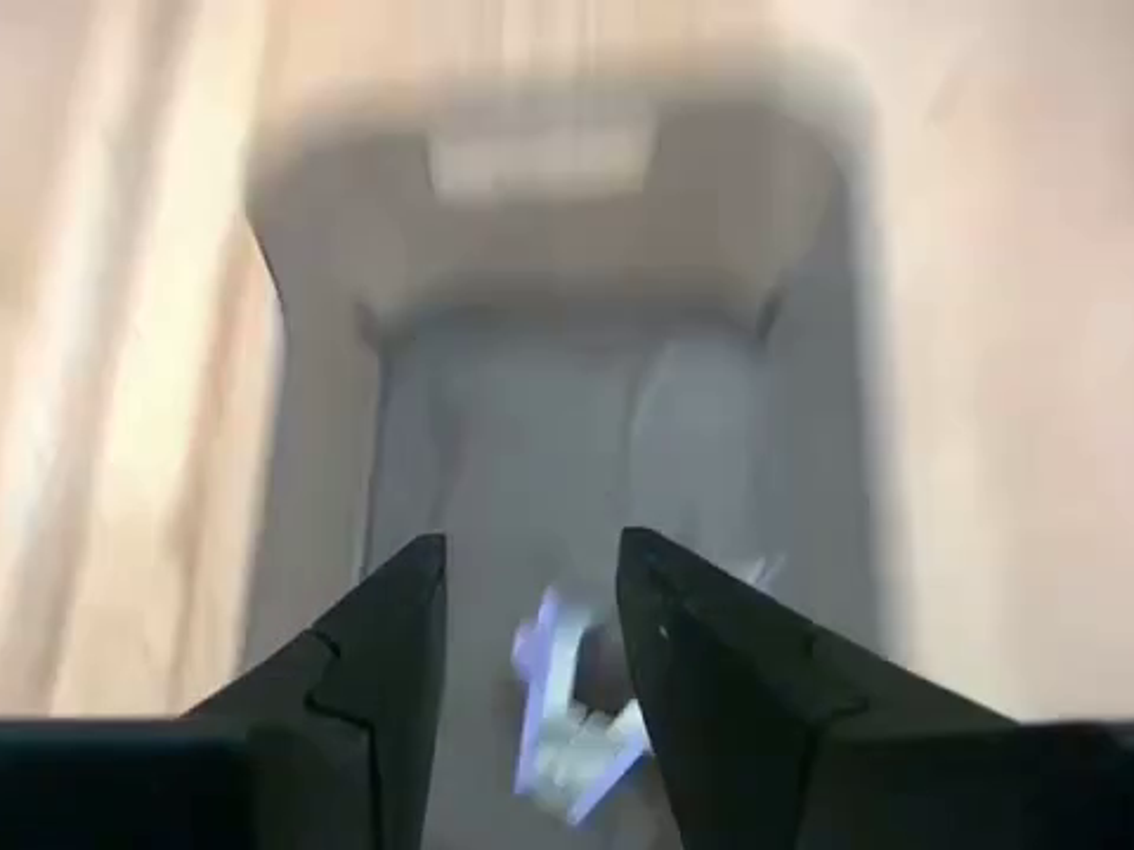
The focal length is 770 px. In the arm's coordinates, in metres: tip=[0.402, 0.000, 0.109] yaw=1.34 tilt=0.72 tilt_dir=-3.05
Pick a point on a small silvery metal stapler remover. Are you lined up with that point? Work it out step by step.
Small silvery metal stapler remover: pixel (565, 709)
Where the gripper would land if it went straight down: (602, 620)
Gap right in the image ≈ -0.011 m
Gap up in the image ≈ -0.024 m
Image right, in the arm's axes = (cos(yaw), sin(yaw)) = (cos(1.34), sin(1.34)) = (0.229, 0.973)
Image up, in the arm's axes = (-sin(yaw), cos(yaw)) = (-0.973, 0.229)
Move = gap right * image right + gap up * image up = -0.011 * (0.229, 0.973) + (-0.024) * (-0.973, 0.229) = (0.021, -0.016) m
Target = tip + move = (0.402, 0.000) + (0.021, -0.016) = (0.423, -0.016) m
Distance to move = sqrt(0.021^2 + (-0.016)^2) = 0.026 m
Lined up (within 0.02 m)? 0.026 >= 0.02, so no
